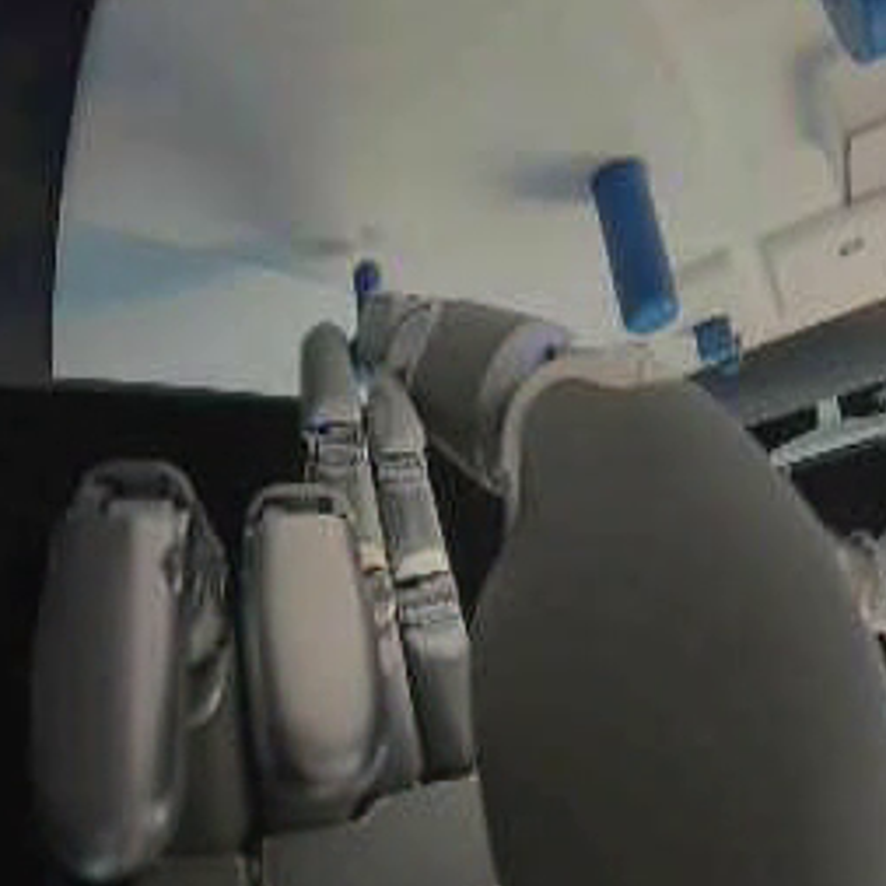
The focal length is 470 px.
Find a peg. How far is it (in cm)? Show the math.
Position in the image: (632, 239)
Edges: (612, 158), (656, 332)
Size in pixels = sqrt((656 - 612)**2 + (332 - 158)**2) = 179 px
Physical size ~ 4.2 cm
Depth = focal length * physical size / size in pixels = 470 * 4.2 / 179 = 11.0 cm
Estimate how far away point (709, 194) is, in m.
0.146
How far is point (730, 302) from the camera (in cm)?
23.0
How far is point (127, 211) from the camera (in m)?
0.089
